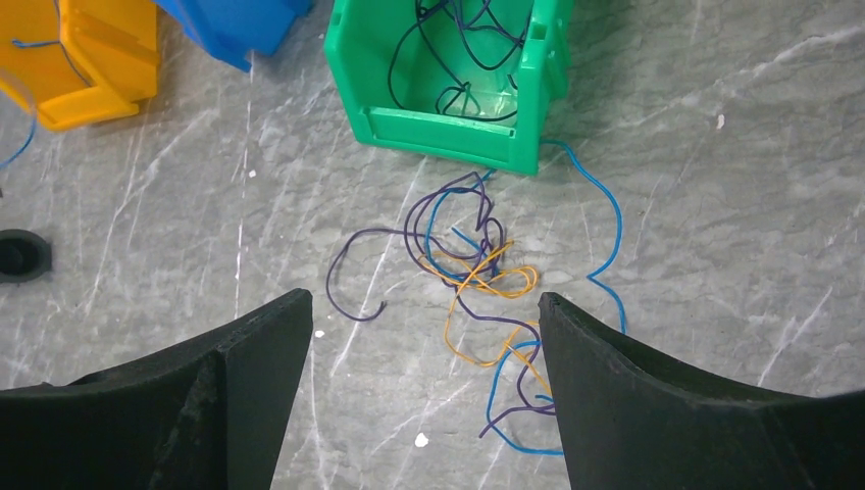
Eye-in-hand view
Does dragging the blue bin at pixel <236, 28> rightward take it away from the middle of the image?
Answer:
no
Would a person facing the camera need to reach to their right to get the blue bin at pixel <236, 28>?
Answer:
yes
